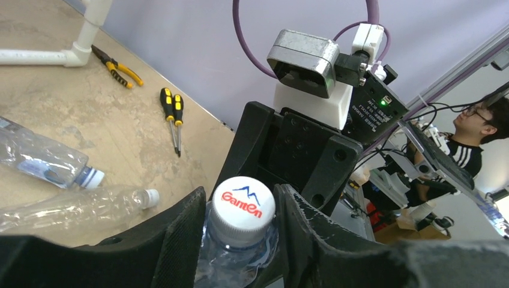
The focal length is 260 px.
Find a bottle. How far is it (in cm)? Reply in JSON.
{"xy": [32, 153], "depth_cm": 35.5}
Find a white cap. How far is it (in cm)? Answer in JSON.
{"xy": [242, 210], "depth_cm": 12.1}
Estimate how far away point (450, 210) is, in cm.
214.8
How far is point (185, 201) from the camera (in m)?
0.113
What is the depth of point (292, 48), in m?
0.163
